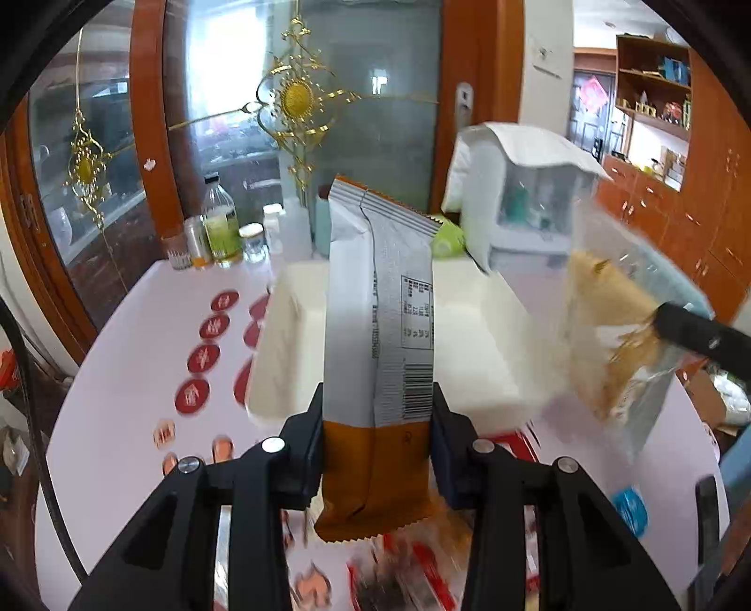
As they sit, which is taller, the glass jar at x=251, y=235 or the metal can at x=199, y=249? The metal can is taller.
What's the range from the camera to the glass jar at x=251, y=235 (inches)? Roughly 21.6 inches from the viewpoint.
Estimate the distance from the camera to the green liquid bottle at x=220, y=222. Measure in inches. It's 19.5 inches away.
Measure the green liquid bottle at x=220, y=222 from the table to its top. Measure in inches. It's 7.3 inches tall.
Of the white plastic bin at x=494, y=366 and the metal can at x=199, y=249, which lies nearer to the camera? The white plastic bin is the nearer one.
